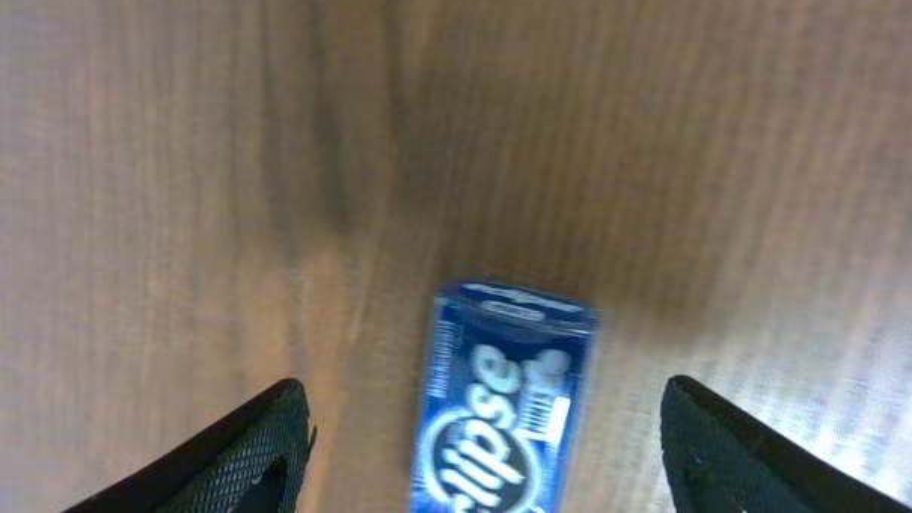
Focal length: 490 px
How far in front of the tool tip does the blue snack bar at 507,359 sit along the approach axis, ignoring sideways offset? About 19 mm.
